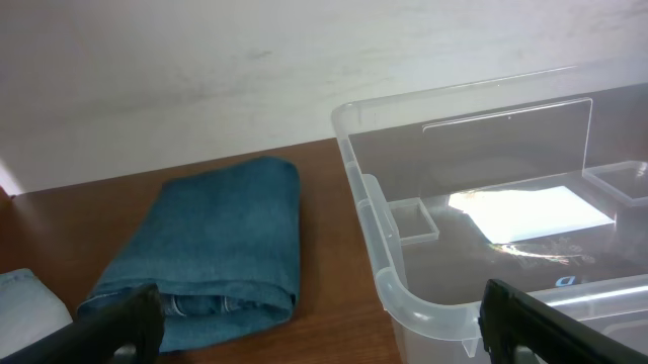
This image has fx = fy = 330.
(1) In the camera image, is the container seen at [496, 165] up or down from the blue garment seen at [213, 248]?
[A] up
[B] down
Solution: [A]
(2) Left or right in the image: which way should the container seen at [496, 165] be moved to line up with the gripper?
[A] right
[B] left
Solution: [B]
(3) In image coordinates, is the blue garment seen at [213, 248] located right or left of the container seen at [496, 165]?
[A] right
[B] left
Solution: [B]
